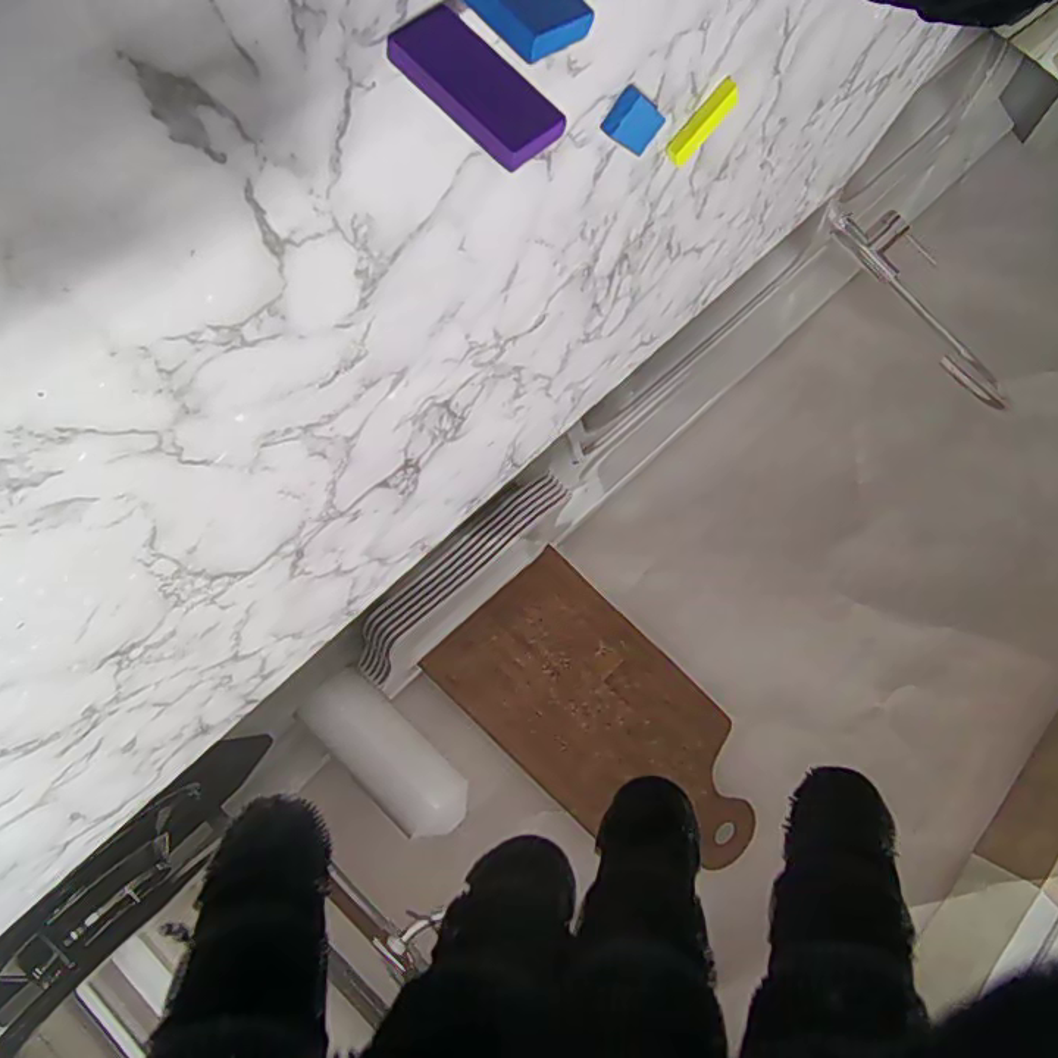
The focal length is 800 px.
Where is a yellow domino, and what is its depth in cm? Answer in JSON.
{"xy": [703, 121], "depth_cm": 40.1}
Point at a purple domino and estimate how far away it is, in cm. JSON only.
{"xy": [475, 85], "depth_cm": 19.7}
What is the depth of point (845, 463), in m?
0.855
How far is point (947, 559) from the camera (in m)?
0.839
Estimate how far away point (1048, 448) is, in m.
0.928
